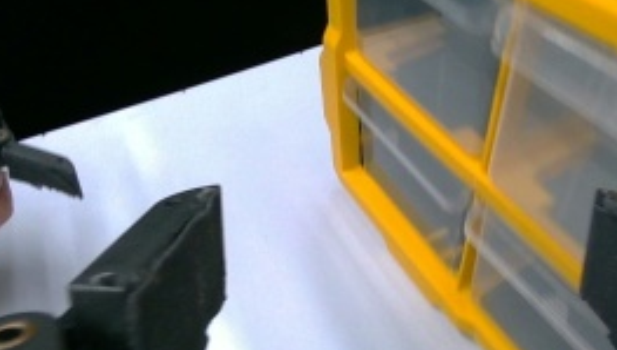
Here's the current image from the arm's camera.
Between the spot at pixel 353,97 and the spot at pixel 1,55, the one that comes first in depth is the spot at pixel 353,97.
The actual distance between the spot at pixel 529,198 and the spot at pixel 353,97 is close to 13.7 centimetres.
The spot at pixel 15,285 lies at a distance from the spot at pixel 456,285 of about 28.8 centimetres.
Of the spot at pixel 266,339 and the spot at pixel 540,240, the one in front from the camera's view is the spot at pixel 540,240.
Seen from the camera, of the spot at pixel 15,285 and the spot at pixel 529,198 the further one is the spot at pixel 15,285.
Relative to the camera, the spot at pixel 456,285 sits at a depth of 28.8 centimetres.
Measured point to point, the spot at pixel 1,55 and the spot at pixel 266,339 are 94.6 centimetres apart.
